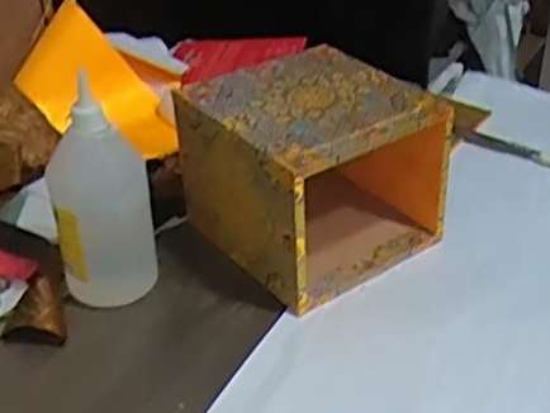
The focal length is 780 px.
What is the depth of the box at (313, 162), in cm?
72.2
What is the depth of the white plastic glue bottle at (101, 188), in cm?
63.6
